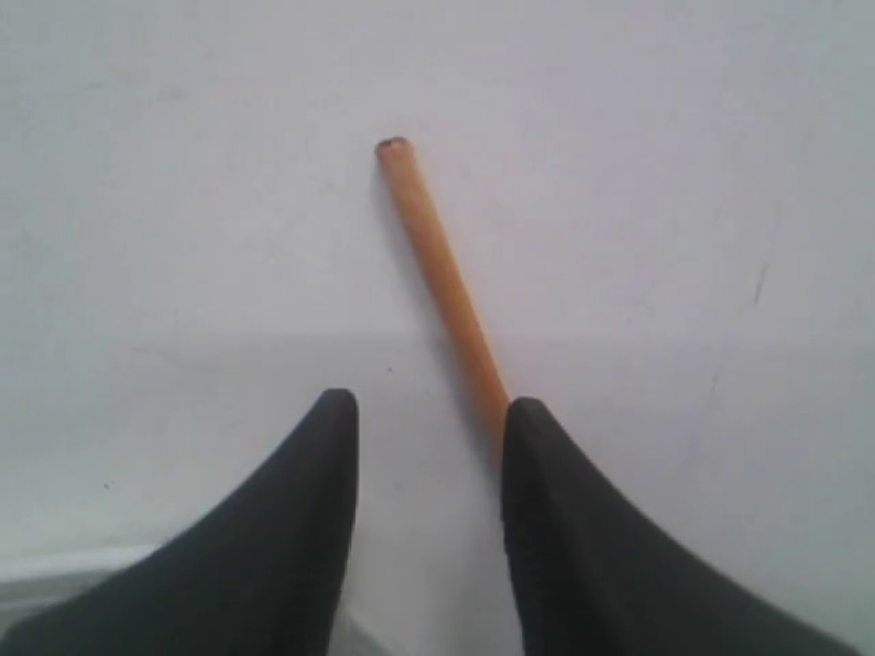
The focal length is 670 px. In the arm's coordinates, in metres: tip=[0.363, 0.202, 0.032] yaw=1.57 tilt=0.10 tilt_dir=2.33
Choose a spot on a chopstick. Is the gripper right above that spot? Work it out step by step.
Chopstick: pixel (435, 274)
Where the gripper would land: (421, 405)
Gap right in the picture ≈ 0.003 m
Gap up in the picture ≈ 0.030 m
Picture right, in the arm's axes = (cos(yaw), sin(yaw)) = (cos(1.57), sin(1.57)) = (0.001, 1.000)
Picture up, in the arm's axes = (-sin(yaw), cos(yaw)) = (-1.000, 0.001)
Move = gap right × picture right + gap up × picture up = 0.003 × (0.001, 1.000) + 0.030 × (-1.000, 0.001) = (-0.030, 0.003) m
Target = tip + move = (0.363, 0.202) + (-0.030, 0.003) = (0.333, 0.205) m
Distance to move = √((-0.030)² + 0.003²) = 0.030 m
Lined up (within 0.02 m)? 0.030 ≥ 0.02, so no
